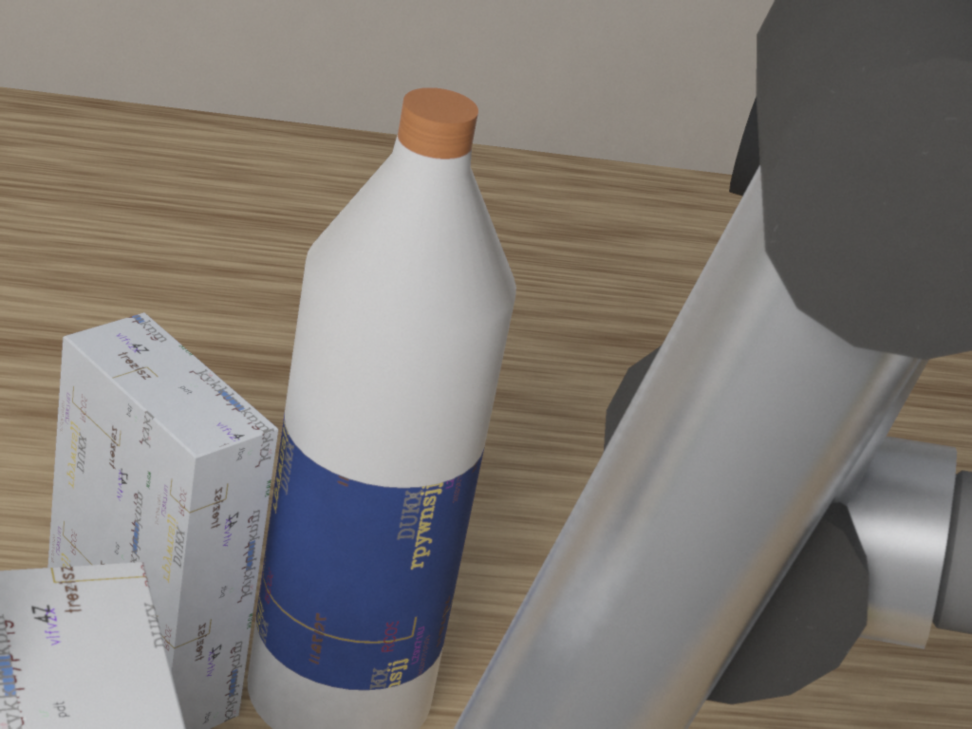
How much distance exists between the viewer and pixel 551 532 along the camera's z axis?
3.646 feet

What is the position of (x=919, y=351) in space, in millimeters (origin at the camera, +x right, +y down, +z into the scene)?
(115, -3, 551)

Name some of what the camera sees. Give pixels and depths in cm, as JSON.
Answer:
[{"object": "bottle", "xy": [383, 436], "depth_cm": 84.8}]

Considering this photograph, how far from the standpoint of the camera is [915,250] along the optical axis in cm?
53.4

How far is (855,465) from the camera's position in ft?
2.077

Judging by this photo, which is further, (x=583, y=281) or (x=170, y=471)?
(x=583, y=281)

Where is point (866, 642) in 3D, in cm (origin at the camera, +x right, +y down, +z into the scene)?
(19.8, 14.5, 107.8)

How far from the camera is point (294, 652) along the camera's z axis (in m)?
0.923

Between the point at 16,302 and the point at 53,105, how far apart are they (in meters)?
0.250

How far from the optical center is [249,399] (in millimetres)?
1166

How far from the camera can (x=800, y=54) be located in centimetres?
54.8

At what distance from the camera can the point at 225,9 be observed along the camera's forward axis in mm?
1402

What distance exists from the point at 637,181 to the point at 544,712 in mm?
848

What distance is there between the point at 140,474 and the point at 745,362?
37.3cm

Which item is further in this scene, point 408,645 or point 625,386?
point 408,645

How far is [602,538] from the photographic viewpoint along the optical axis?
2.060 feet

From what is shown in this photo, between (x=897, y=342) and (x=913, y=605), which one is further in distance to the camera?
(x=913, y=605)

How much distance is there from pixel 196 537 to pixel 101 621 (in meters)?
0.180
